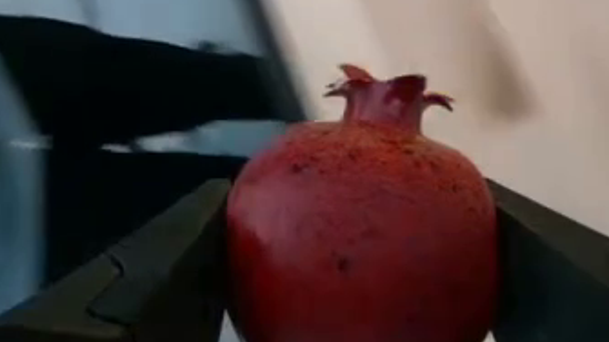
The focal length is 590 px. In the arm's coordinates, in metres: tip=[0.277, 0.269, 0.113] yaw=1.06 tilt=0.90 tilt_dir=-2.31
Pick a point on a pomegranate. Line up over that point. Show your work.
Pomegranate: at (362, 248)
Going straight down, the gripper lands at: (599, 124)
Error right in the image ~ 0.022 m, after correcting for the viewing angle (in raw pixels, the point is left of the landing spot)
Error up in the image ~ 0.003 m
Image right, in the arm's axes = (cos(yaw), sin(yaw)) = (cos(1.06), sin(1.06)) = (0.489, 0.872)
Image up, in the arm's axes = (-sin(yaw), cos(yaw)) = (-0.872, 0.489)
Move = error right * image right + error up * image up = 0.022 * (0.489, 0.872) + 0.003 * (-0.872, 0.489) = (0.008, 0.021) m
Goal = tip + move = (0.277, 0.269) + (0.008, 0.021) = (0.285, 0.290) m
Length of the move = sqrt(0.008**2 + 0.021**2) = 0.022 m
Lined up before moving (within 0.02 m)? 0.022 >= 0.02, so no
